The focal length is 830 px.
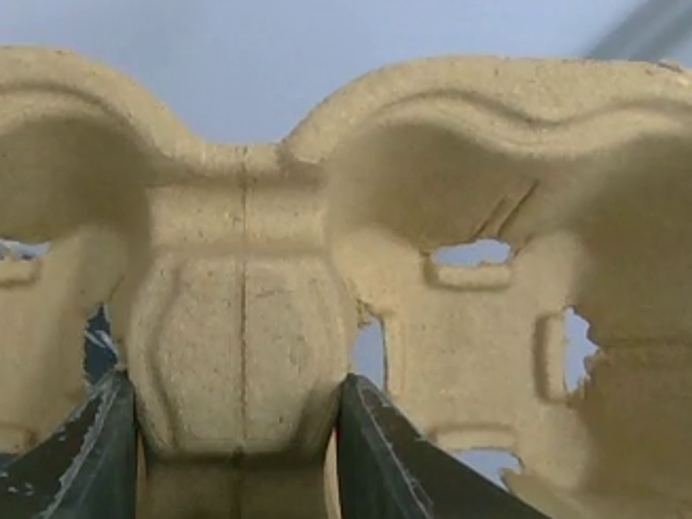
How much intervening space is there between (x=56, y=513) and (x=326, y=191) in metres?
0.08

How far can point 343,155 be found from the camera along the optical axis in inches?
5.87

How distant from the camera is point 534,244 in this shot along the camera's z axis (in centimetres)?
18.8

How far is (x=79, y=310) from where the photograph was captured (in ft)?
0.57

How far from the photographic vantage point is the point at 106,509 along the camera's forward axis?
0.323ft

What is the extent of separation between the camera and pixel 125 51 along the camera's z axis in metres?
0.55

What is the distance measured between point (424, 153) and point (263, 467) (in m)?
0.07

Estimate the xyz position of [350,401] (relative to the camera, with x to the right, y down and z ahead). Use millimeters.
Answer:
(0, 22, 127)

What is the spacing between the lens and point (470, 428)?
181 millimetres

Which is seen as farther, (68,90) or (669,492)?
(669,492)

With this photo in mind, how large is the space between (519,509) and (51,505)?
0.160 ft

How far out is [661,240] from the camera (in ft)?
0.58

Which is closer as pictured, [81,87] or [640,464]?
[81,87]

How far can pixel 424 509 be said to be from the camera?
85 millimetres

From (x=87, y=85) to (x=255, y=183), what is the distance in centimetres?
3.3

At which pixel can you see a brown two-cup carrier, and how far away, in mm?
[240,293], 140 mm

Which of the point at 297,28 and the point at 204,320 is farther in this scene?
the point at 297,28

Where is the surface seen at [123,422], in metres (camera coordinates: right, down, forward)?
(-0.032, 0.023, 0.115)
